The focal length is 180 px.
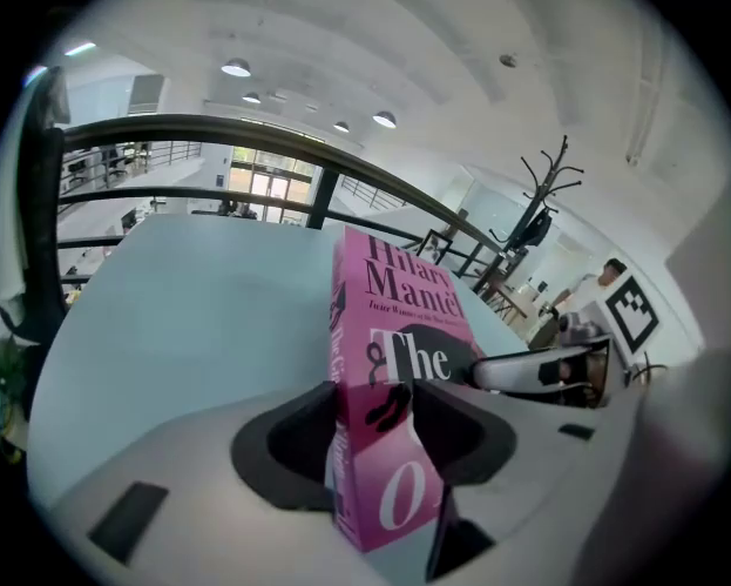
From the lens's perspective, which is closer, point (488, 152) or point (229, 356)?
point (229, 356)

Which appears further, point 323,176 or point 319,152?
point 323,176

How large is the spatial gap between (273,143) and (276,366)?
612 millimetres

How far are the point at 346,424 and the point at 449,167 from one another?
4.579 meters

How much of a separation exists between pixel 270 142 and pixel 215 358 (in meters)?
0.595

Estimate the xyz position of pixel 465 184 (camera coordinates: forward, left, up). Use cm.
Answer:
(353.8, -239.9, 263.9)

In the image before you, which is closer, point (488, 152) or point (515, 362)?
point (515, 362)

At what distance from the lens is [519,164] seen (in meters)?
2.076

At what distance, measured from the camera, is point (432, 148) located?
10.948 ft

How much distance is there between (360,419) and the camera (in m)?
0.089

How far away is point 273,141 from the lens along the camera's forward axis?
1.341 feet

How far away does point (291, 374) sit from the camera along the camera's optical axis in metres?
0.207

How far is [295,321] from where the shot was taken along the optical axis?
272 millimetres

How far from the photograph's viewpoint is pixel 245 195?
0.507 m

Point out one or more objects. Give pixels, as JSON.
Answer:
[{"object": "pink paperback", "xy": [399, 325]}]

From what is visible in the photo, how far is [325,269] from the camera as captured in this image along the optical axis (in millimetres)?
421

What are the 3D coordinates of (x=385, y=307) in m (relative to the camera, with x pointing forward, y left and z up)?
(0.127, -0.014, -0.010)

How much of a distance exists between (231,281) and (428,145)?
16.494 feet
